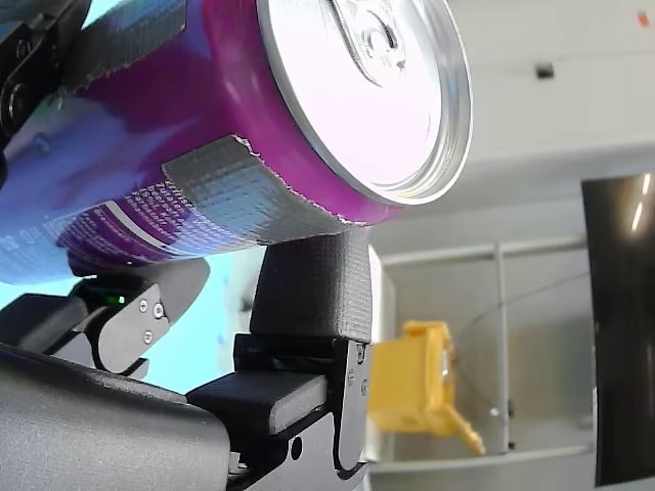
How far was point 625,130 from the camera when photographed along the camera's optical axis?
1599mm

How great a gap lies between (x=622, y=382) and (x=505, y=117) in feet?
2.294

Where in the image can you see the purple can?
[194,132]

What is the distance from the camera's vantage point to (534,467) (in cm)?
150.5

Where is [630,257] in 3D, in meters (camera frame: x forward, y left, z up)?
(1.625, -0.801, -0.105)

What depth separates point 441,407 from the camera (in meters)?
1.478

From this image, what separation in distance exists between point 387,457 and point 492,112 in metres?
0.846

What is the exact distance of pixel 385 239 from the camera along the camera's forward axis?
1910 millimetres

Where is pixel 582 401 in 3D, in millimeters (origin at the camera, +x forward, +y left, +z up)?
(1563, -662, -440)

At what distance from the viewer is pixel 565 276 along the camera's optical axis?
167.0 centimetres

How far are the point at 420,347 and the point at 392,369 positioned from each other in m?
0.077

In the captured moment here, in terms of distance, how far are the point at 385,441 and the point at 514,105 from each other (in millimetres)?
843

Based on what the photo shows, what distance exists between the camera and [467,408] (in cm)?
161.3

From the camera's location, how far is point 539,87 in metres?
1.685

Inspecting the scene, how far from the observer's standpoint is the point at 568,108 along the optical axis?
164.8 cm
